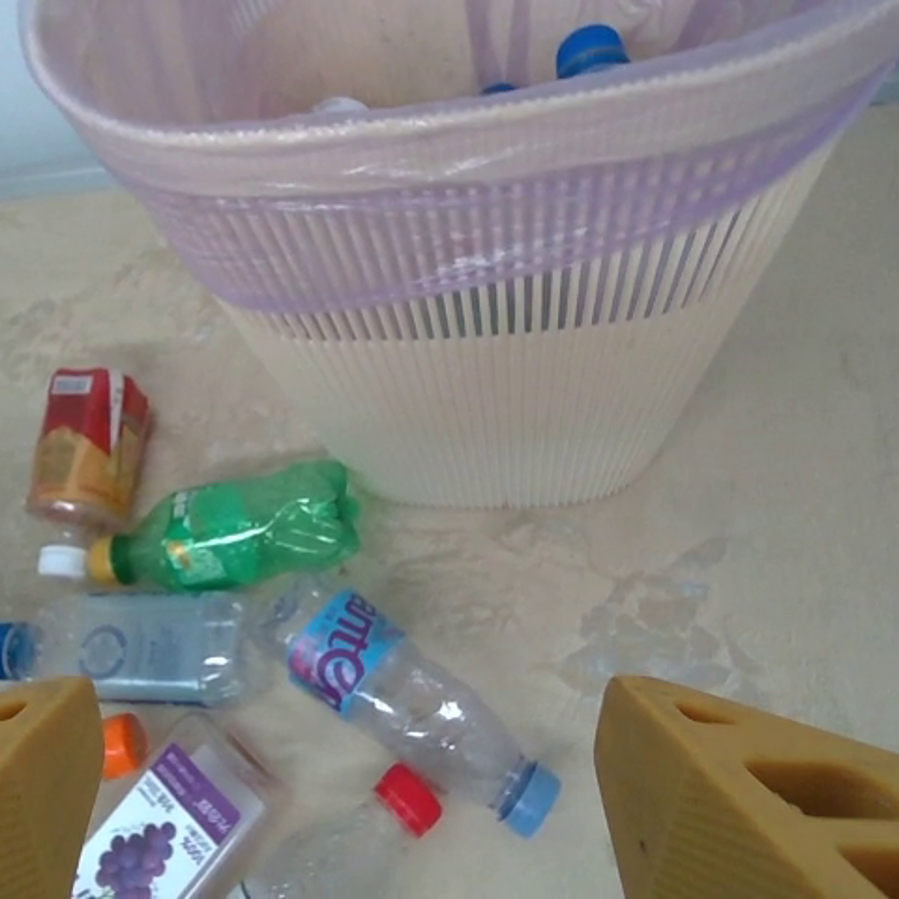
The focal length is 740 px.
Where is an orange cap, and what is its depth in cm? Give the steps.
Pixel: (126, 744)
Endpoints: (125, 714), (125, 774)
Span in the image = 774 − 714 = 60 px
True span ≈ 3.0 cm
Depth = focal length × true span ÷ span in the image = 740 × 3.0 ÷ 60 = 37.0 cm
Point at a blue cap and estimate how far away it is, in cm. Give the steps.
Pixel: (596, 47)
Endpoints: (557, 58), (620, 40)
Span in the image = √((620 − 557)² + (58 − 40)²) = 66 px
True span ≈ 2.8 cm
Depth = focal length × true span ÷ span in the image = 740 × 2.8 ÷ 66 = 31.4 cm
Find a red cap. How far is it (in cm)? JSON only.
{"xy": [409, 796], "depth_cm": 34.6}
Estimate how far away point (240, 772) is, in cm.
36.5
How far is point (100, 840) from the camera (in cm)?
35.8
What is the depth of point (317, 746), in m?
0.393
